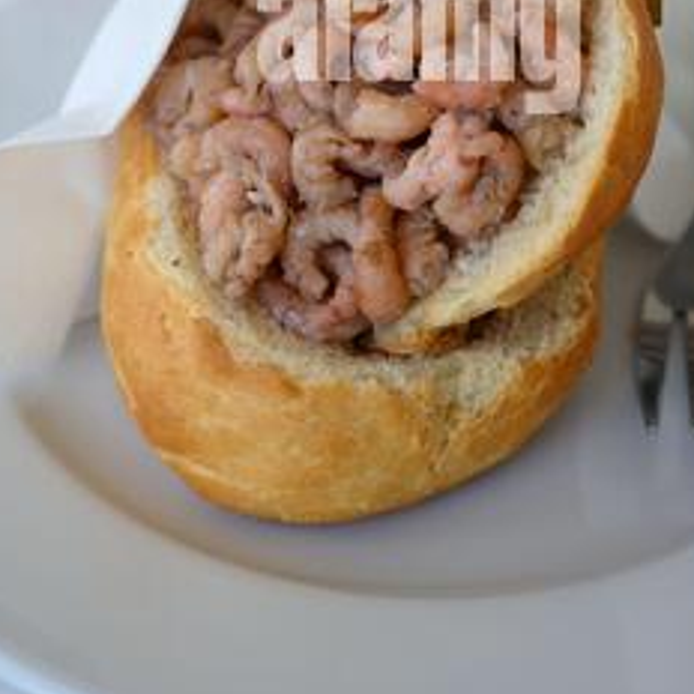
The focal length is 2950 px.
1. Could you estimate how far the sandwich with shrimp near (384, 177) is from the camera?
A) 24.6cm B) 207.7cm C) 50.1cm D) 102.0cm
C
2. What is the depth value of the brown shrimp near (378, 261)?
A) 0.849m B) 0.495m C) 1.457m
B
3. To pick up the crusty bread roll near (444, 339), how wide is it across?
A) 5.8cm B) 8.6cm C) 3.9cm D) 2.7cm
B
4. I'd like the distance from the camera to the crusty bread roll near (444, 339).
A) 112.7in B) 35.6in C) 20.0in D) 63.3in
C
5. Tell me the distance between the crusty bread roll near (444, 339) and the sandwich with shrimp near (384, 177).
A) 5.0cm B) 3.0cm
B
